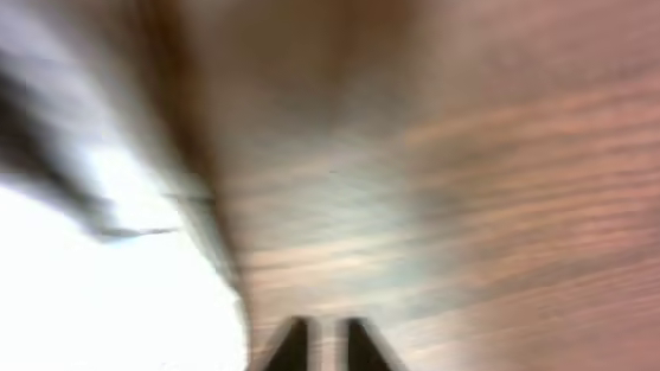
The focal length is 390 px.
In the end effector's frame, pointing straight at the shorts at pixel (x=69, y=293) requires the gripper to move down.
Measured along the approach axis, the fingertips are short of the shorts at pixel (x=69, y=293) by 5.9 cm.
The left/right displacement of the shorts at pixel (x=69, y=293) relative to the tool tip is 11.1 cm left.
